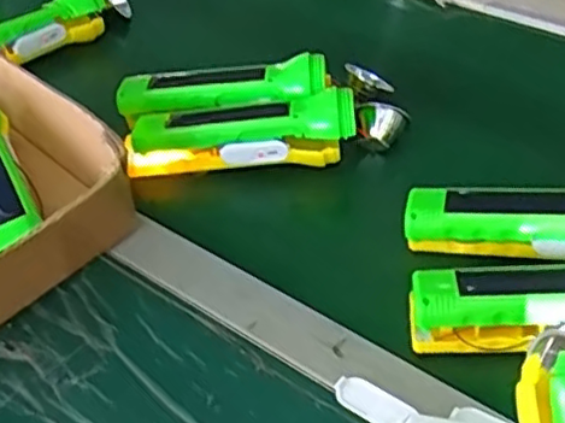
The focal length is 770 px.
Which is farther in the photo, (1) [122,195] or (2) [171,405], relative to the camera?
(1) [122,195]

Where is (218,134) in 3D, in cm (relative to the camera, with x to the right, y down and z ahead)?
(-4.7, -5.7, 57.0)

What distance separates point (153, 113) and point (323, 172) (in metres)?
0.14

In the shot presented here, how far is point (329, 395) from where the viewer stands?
421 mm

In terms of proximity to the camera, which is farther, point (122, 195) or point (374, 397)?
point (122, 195)

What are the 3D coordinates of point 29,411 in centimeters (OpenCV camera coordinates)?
(-14.1, 11.2, 42.9)

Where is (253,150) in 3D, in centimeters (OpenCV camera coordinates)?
(-2.1, -4.5, 56.5)

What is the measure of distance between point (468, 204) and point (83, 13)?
1.441ft

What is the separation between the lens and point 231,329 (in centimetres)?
45.9

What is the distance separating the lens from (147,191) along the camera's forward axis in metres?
0.59

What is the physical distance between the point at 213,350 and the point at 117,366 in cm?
5.7

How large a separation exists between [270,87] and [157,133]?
0.314 feet

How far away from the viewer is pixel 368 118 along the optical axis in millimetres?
588

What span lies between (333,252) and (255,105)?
13.6 cm

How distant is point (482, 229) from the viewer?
1.570ft

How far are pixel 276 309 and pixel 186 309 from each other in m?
0.06

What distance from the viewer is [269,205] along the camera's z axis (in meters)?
0.60

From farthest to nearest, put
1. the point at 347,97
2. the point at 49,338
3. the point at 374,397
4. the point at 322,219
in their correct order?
1. the point at 322,219
2. the point at 347,97
3. the point at 49,338
4. the point at 374,397

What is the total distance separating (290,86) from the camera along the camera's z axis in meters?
0.60

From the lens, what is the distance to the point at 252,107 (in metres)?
0.60

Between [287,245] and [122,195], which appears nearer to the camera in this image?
[122,195]

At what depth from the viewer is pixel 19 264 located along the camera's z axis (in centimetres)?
45.1

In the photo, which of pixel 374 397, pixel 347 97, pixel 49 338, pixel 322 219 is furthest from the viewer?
pixel 322 219
